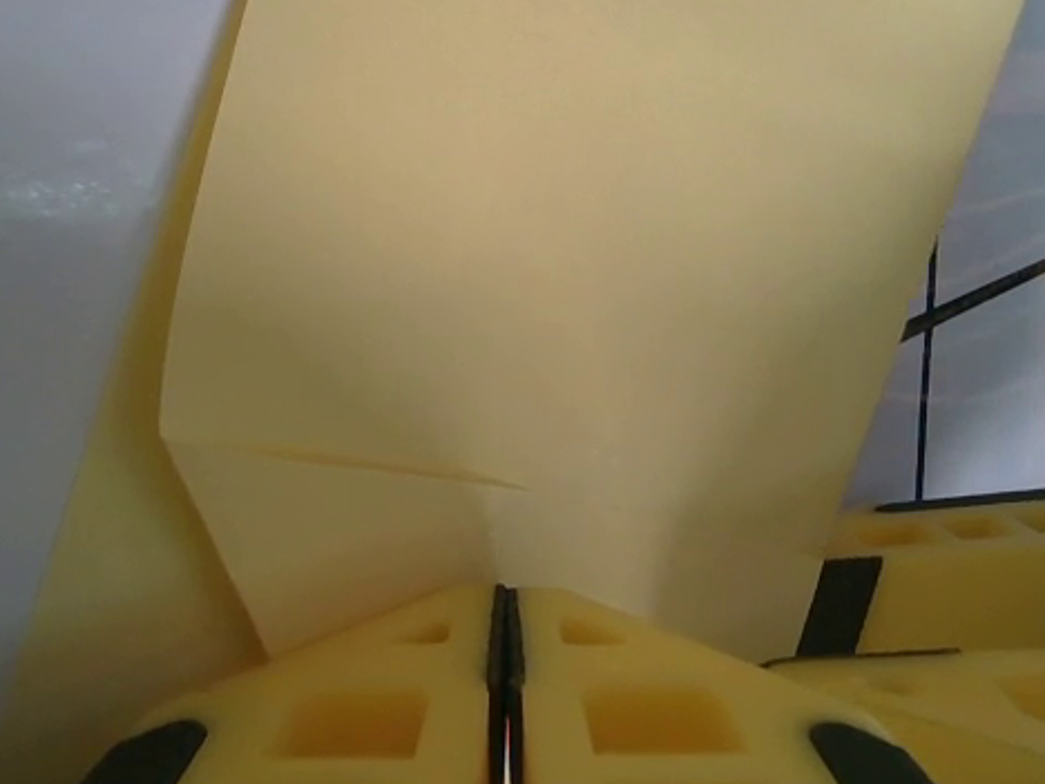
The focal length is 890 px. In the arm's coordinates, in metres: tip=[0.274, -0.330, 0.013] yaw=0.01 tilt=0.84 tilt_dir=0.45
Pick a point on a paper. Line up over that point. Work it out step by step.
Paper: pixel (619, 52)
Spot straight below the gripper: (476, 611)
Error right in the picture ≈ 0.021 m
Error up in the picture ≈ 0.061 m
Picture right, in the arm's axes = (cos(yaw), sin(yaw)) = (cos(0.01), sin(0.01)) = (1.000, 0.010)
Picture up, in the arm's axes = (-sin(yaw), cos(yaw)) = (-0.010, 1.000)
Move = error right * picture right + error up * picture up = 0.021 * (1.000, 0.010) + 0.061 * (-0.010, 1.000) = (0.020, 0.061) m
New position = tip + move = (0.274, -0.330) + (0.020, 0.061) = (0.294, -0.269) m
Length of the move = sqrt(0.020^2 + 0.061^2) = 0.064 m
Lined up already (within 0.02 m)? 0.064 >= 0.02, so no
